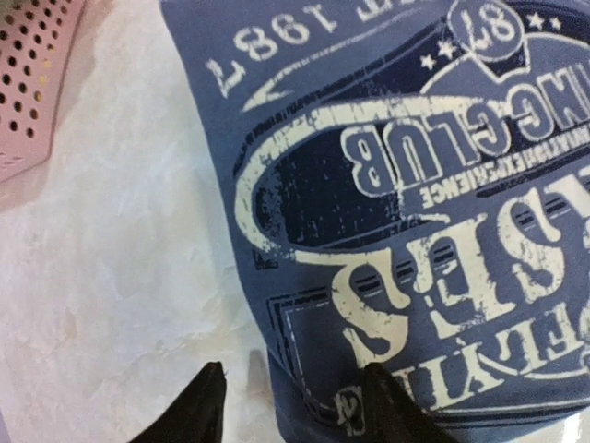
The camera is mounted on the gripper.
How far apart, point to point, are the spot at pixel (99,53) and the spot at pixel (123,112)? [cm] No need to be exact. About 7 cm.
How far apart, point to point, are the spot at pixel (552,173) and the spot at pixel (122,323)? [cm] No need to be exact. About 22 cm.
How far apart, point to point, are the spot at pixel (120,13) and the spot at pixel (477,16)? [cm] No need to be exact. About 25 cm.
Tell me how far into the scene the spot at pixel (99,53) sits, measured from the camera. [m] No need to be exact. About 0.18 m.
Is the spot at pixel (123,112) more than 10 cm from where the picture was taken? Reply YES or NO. YES.
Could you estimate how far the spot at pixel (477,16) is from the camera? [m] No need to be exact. About 0.10 m.
